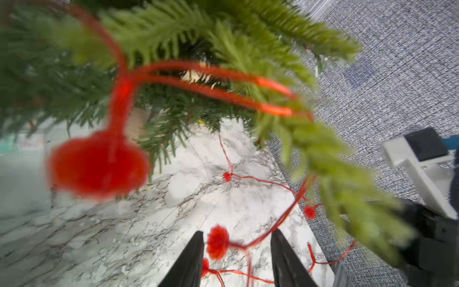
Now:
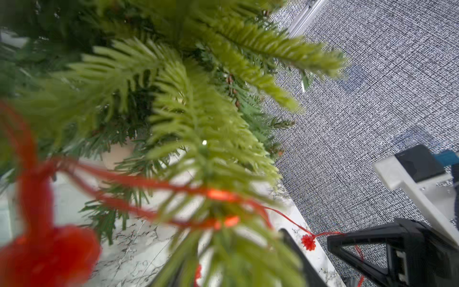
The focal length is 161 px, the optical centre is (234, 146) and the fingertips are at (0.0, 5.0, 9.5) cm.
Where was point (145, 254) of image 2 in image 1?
[154, 216]
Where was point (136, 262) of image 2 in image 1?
[146, 222]
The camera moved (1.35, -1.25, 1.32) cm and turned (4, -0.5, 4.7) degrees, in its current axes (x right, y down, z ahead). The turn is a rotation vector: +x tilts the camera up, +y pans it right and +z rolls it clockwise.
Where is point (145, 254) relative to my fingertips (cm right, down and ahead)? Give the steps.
In image 1: (154, 216)
Lens distortion: small, but non-square pixels can throw off triangulation
Estimated depth ≈ 20.6 cm
Right of the camera ≈ -11.5 cm
Down from the camera ≈ 13.0 cm
Offset = (right, down, depth) - fingertips = (-11.5, 13.0, 20.6) - (0.0, 5.0, 9.5) = (-11.5, 8.0, 11.1) cm
Between the fingers? no
